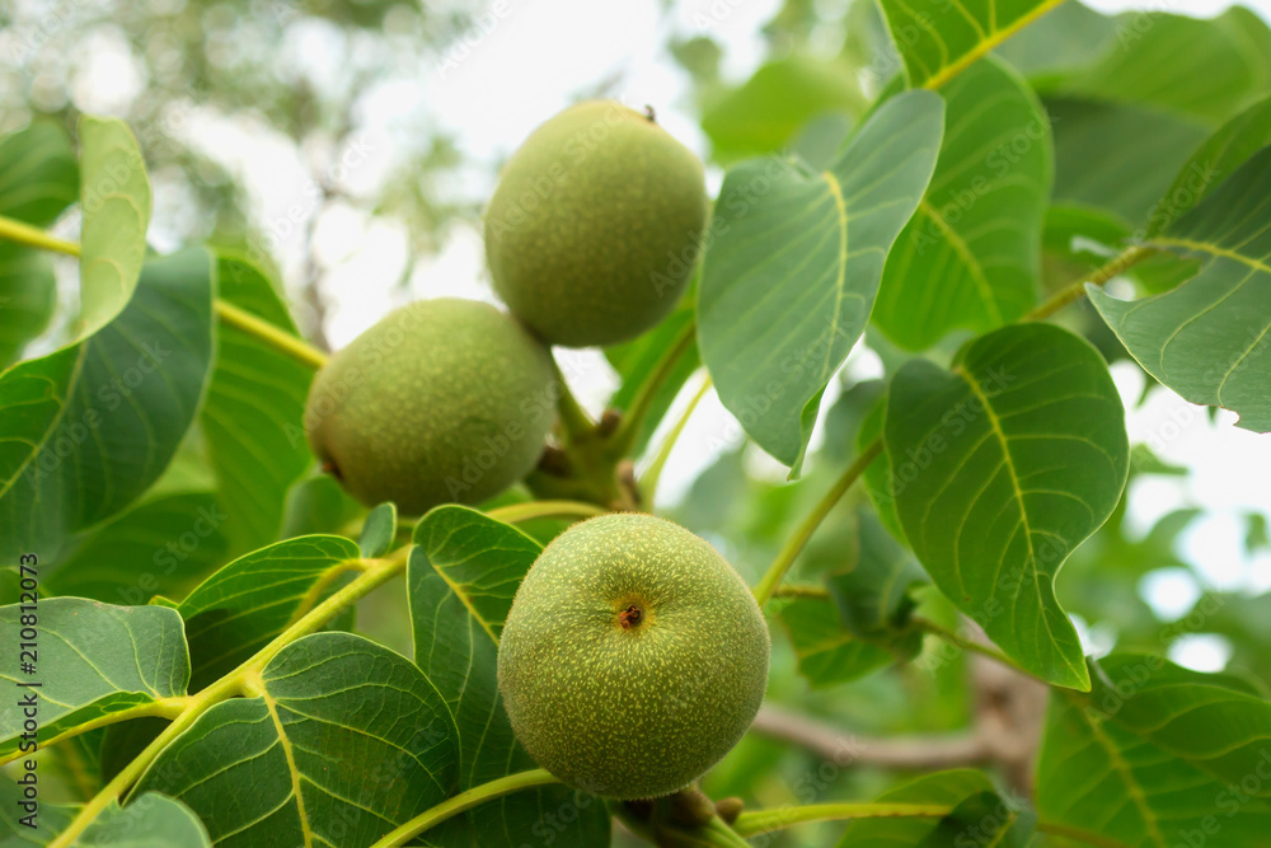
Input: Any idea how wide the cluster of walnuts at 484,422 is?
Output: 6.5 cm
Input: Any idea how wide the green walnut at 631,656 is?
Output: 3.9 cm
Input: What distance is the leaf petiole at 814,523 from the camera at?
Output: 24.3 cm
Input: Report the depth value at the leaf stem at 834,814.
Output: 23.1 cm
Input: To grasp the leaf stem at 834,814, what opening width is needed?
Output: 0.3 cm
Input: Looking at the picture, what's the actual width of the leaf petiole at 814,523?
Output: 0.3 cm
